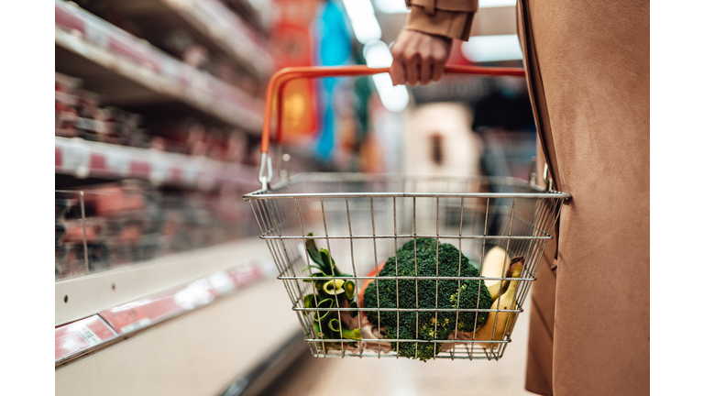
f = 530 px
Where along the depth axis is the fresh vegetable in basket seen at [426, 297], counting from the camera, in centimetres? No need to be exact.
61 centimetres.
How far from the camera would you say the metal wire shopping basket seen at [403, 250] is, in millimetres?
680 millimetres.
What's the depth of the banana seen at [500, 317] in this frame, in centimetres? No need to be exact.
63 centimetres.
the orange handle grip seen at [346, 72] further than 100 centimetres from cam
No.
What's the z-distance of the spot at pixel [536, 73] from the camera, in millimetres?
622 millimetres.
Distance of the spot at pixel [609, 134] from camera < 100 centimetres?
Yes.
